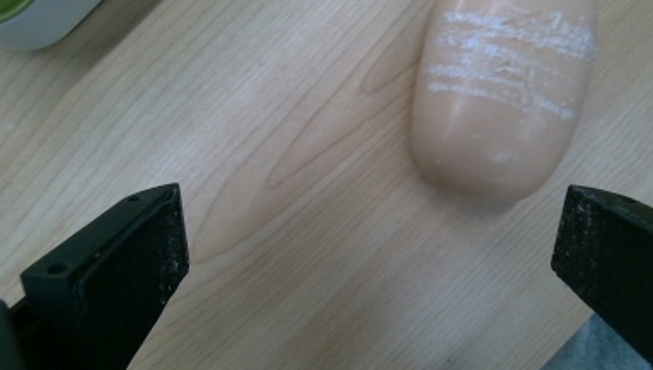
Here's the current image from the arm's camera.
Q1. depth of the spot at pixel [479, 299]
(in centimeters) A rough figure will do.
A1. It's roughly 14 cm from the lens.

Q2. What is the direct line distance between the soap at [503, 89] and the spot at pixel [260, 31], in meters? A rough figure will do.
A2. Straight line: 0.09 m.

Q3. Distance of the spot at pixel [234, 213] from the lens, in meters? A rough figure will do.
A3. Depth: 0.14 m.

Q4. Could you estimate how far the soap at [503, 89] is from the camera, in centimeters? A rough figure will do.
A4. It's 12 cm away.

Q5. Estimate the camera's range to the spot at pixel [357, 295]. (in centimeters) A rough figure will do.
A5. It's 14 cm away.

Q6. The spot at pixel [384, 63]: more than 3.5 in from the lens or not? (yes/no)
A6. yes

